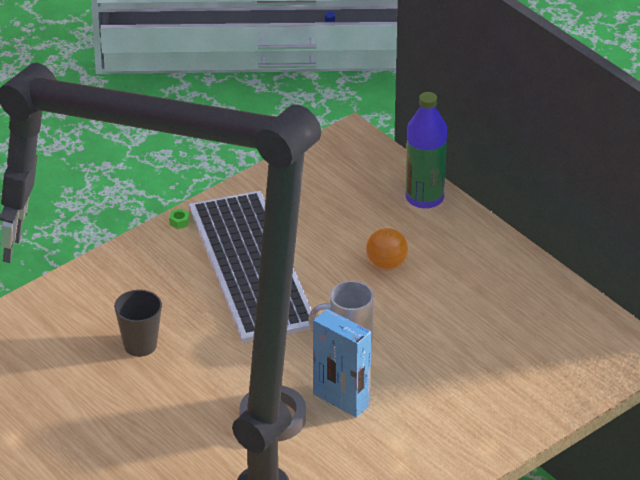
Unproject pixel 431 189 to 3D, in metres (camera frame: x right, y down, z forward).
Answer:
(0.193, -0.088, 4.802)

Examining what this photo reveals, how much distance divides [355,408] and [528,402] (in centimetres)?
28.2

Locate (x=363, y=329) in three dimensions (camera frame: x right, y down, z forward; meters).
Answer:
(0.068, 0.141, 4.354)

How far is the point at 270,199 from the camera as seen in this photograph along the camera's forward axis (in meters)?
3.852

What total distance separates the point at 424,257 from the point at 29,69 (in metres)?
0.907

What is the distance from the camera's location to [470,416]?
4.439m

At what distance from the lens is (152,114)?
3930 millimetres

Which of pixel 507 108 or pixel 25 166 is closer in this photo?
pixel 25 166

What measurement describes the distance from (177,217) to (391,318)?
446 millimetres

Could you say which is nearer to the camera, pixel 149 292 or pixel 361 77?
pixel 149 292

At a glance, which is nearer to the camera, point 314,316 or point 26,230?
point 314,316

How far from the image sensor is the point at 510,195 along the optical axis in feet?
16.245

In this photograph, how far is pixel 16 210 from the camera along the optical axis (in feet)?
13.921

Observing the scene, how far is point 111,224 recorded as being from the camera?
19.042 feet

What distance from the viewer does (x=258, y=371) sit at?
408.9 centimetres

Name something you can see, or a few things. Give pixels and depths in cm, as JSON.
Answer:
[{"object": "box", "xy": [341, 362], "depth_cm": 438.1}, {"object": "cup", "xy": [138, 321], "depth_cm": 447.7}]

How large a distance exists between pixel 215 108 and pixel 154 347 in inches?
30.61

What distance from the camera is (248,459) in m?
4.234
